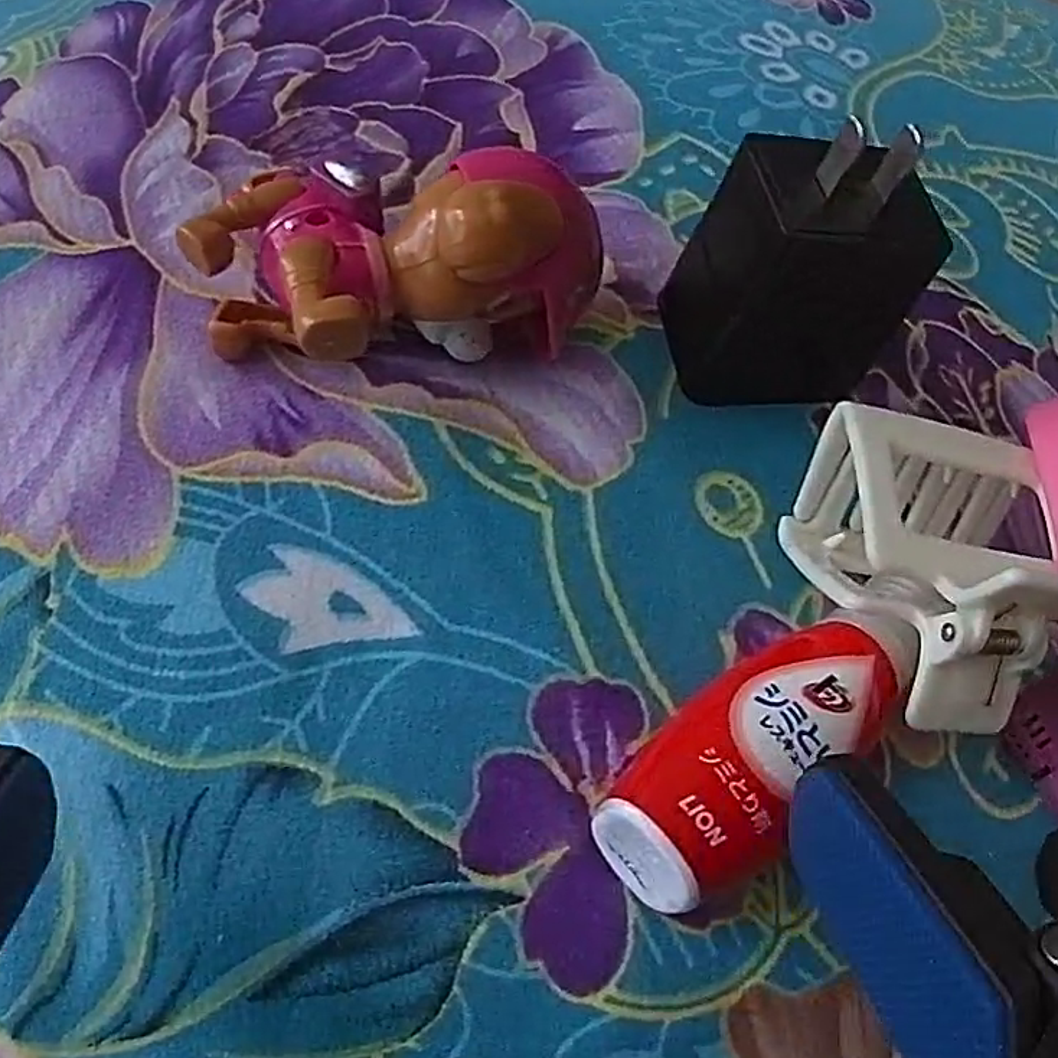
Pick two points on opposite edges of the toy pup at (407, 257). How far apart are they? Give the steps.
Physical size: about 7.7 cm
Endpoints: (193, 266), (603, 250)
Size in pixels = sqrt((603 - 193)^2 + (266 - 250)^2) = 410 px
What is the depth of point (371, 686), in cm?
14.1
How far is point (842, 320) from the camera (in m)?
0.15
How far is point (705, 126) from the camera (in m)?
0.21
